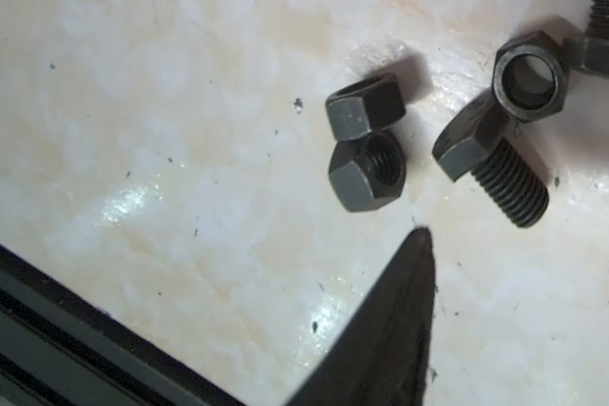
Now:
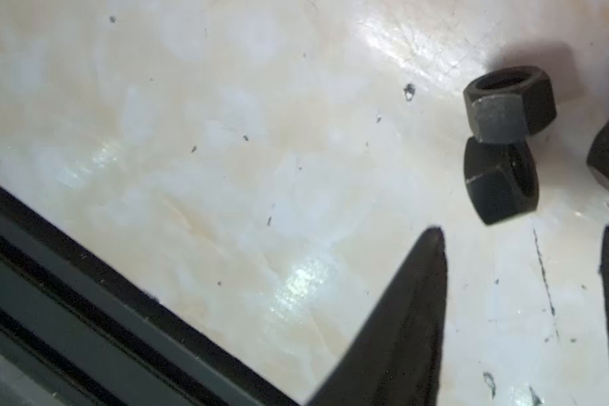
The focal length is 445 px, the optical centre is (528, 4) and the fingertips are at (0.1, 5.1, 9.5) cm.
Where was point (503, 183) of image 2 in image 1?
[358, 175]
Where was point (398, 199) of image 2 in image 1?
[299, 200]
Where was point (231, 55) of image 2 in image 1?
[151, 87]
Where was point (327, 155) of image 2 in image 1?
[237, 168]
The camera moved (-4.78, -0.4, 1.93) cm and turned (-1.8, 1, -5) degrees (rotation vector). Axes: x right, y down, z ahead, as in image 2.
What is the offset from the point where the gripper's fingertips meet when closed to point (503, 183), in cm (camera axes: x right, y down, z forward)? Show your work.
In image 1: (358, 175)
Lens distortion: small
Corrected for the turn = (358, 175) rotated by (1.8, -1, 5) degrees = (337, 145)
Shift in x = 337 − 503 = -166 px
Pixels from centre = 337 − 528 = -191 px
Depth = (focal length × move right − pixels from centre × move ahead) ÷ shift = (445 × (-4.78) − (-191) × 1.93) ÷ (-166) = (-2127.1 − (-368.63)) ÷ (-166) = -1758.47 ÷ (-166) = 10.6 cm
Right of the camera ≈ -0.6 cm
Down from the camera ≈ 4.0 cm
Offset = (right, down, depth) − fingertips = (-0.6, 4.0, 10.6) − (0.1, 5.1, 9.5) = (-0.7, -1.1, 1.1) cm
Would closing now pinch that exact spot? maybe
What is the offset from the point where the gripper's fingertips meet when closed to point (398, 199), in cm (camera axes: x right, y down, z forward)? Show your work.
In image 1: (299, 200)
Lens distortion: small
Corrected for the turn = (299, 200) rotated by (1.8, -1, 5) degrees = (276, 164)
Shift in x = 276 − 398 = -122 px
Pixels from centre = 276 − 528 = -252 px
Depth = (focal length × move right − pixels from centre × move ahead) ÷ shift = (445 × (-4.78) − (-252) × 1.93) ÷ (-122) = (-2127.1 − (-486.36)) ÷ (-122) = -1640.74 ÷ (-122) = 13.4 cm
Right of the camera ≈ -3.9 cm
Down from the camera ≈ 5.5 cm
Offset = (right, down, depth) − fingertips = (-3.9, 5.5, 13.4) − (0.1, 5.1, 9.5) = (-4.0, 0.4, 3.9) cm
Would closing now pinch that exact spot? no
